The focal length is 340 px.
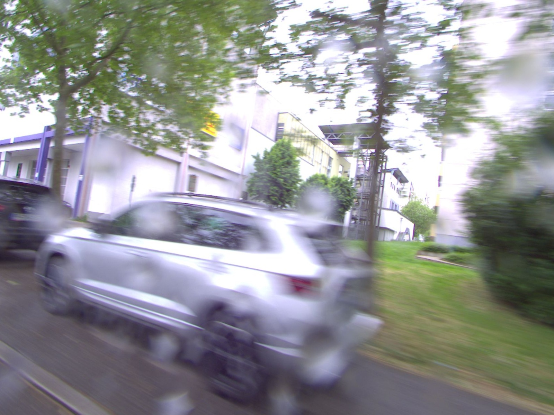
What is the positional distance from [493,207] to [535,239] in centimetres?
176

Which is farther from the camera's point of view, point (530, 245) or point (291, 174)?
point (291, 174)

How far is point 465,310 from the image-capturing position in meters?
7.82

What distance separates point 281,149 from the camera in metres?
30.8

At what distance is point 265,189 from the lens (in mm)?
31094

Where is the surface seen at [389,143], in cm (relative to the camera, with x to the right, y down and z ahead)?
(180, -99, 563)

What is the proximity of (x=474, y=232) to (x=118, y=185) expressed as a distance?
19.4 meters

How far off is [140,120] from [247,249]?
49.3ft

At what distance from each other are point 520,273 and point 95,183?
23.2m

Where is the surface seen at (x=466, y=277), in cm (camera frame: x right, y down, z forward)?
(703, 252, 1293)

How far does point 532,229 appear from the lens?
28.8 feet

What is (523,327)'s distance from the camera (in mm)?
7097

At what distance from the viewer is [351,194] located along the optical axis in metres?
45.0

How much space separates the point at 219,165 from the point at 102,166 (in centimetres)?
952

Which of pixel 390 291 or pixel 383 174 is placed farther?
pixel 390 291

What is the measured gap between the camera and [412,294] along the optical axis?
8.14 meters

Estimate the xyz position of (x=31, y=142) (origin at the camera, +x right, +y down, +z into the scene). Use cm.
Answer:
(-1856, -473, 2514)

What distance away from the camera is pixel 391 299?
7.74 meters

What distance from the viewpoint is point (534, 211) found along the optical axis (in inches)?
362

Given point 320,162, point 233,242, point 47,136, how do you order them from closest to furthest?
point 233,242 → point 47,136 → point 320,162

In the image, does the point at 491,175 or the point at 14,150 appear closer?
the point at 491,175

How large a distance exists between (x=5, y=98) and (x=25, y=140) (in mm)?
15820

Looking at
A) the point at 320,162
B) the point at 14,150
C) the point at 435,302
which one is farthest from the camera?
the point at 320,162
